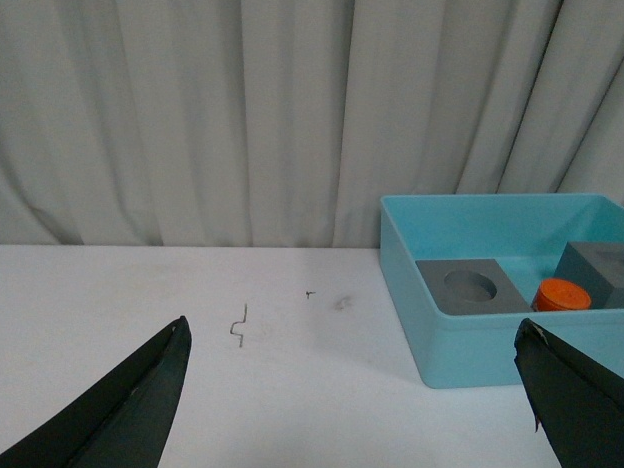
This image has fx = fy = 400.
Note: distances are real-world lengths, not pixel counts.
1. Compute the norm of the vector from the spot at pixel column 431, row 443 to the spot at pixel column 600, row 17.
47.1 centimetres
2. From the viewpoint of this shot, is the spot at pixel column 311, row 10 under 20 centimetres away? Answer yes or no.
no
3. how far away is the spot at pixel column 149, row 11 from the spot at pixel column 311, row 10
16.9 centimetres
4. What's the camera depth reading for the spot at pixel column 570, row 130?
51.0 centimetres
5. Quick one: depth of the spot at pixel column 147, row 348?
8.4 centimetres
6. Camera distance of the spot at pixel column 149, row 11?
41.4 centimetres
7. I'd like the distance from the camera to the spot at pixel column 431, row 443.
34.5 centimetres
